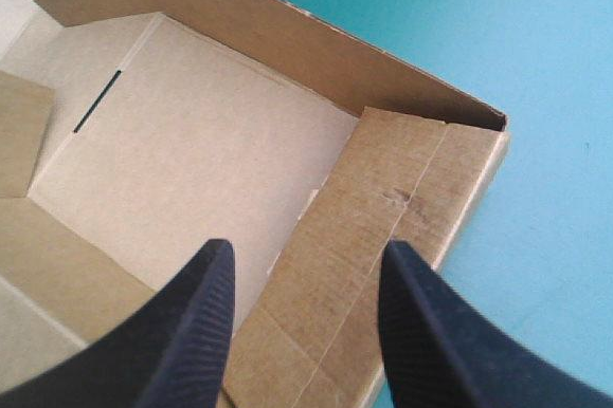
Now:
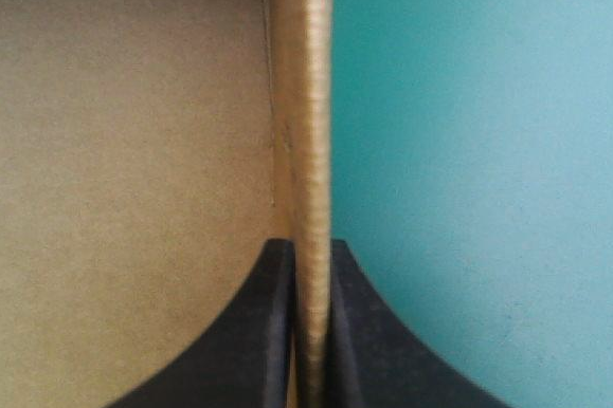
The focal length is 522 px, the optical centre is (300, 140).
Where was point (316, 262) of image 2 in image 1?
moved
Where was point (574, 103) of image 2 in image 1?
[527, 16]
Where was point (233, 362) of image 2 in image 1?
on the gripper
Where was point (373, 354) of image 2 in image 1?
on the gripper
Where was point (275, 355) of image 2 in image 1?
on the gripper
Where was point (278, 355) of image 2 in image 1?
on the gripper
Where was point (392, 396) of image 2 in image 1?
on the gripper
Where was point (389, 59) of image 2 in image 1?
out of view
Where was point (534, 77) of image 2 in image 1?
out of view
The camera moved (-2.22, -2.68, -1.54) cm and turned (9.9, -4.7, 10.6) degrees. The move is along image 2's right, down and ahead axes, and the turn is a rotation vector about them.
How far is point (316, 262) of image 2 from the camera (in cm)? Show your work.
In image 1: it moved, so can't triangulate
Estimated depth ≈ 9.7 cm
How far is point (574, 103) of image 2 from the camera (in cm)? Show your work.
In image 1: (527, 16)
Lens distortion: small
With the camera's turn undone = (527, 16) rotated by (-9.9, 4.7, -10.6) degrees = (552, 62)
Shift in y = 62 − 103 = -41 px
Pixels from centre = 62 − 140 = -78 px
Depth = (focal length × move down − pixels from centre × move ahead) / shift = (522 × (-2.68) − (-78) × (-1.54)) / (-41) = (-1398.96 − 120.12) / (-41) = -1519.08 / (-41) = 37.1 cm
